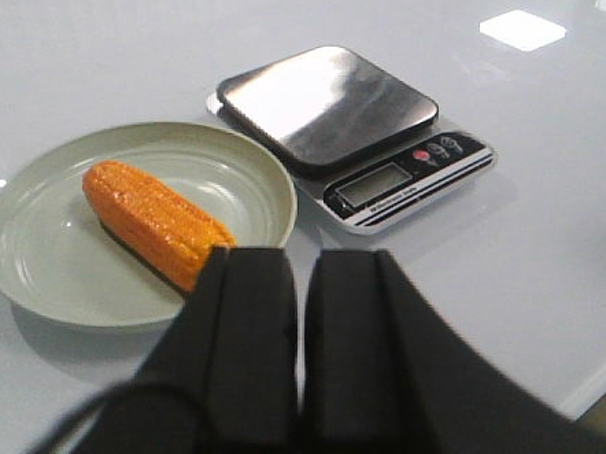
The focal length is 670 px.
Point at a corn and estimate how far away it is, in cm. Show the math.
Pixel: (166, 229)
Edges: (129, 246), (174, 192)
Size in pixels = √((174 - 129)² + (246 - 192)²) = 70 px
Actual size ≈ 4.2 cm
Depth = focal length × actual size / size in pixels = 670 × 4.2 / 70 = 40.2 cm
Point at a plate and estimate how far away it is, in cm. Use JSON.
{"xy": [50, 257], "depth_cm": 42.3}
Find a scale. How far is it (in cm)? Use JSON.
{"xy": [364, 144], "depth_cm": 48.2}
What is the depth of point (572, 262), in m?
0.444
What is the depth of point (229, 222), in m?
0.456
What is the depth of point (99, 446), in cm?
6.5
